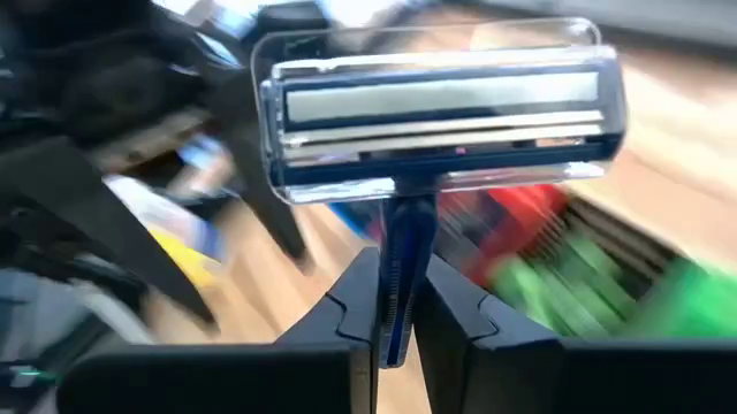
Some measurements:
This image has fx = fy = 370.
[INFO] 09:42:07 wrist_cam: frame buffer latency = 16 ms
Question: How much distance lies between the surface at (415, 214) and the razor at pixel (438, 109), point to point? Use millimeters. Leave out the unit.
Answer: 19

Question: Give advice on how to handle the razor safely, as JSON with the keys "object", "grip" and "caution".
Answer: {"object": "razor", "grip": "hold it by the handle", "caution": "keep the clear cover on the head and avoid touching the blades"}

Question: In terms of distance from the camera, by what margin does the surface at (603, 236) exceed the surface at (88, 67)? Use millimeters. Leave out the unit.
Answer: 204

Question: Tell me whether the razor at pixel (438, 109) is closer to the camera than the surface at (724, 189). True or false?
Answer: true

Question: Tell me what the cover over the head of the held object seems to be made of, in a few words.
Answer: Clear, see-through plastic

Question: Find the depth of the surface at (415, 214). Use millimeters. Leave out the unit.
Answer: 66

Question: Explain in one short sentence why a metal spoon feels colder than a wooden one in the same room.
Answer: Metal conducts heat away from your hand faster than wood does.

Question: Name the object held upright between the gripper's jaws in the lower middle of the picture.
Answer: It is a dark blue razor with a clear cover over its head.

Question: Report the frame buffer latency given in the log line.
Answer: The frame buffer latency is 16 ms.

